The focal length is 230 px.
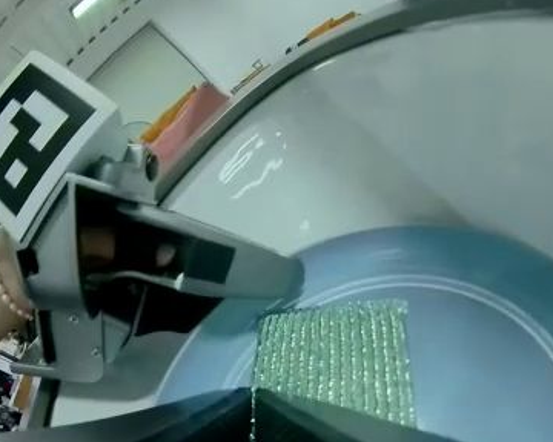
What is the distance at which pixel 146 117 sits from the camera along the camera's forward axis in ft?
12.050

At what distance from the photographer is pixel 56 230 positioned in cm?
6.4

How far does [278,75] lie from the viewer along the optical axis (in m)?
0.201

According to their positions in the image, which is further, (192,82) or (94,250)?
(192,82)

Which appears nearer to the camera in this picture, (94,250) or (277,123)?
(94,250)

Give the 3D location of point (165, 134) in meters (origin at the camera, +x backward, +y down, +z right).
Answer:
(-1.090, -0.454, -0.537)

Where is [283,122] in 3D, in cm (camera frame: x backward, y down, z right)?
(-20.5, -8.7, 0.7)

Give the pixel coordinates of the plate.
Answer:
(527,353)

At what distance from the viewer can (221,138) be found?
215 millimetres

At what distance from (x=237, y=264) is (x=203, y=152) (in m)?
0.144

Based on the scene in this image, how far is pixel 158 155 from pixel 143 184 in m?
1.217

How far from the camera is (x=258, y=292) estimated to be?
11.5cm

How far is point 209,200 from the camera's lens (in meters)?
0.203

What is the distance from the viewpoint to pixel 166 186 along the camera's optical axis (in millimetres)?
206

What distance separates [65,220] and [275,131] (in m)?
0.177

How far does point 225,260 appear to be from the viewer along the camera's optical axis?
0.343ft

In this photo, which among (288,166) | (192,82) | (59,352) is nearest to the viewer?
(59,352)
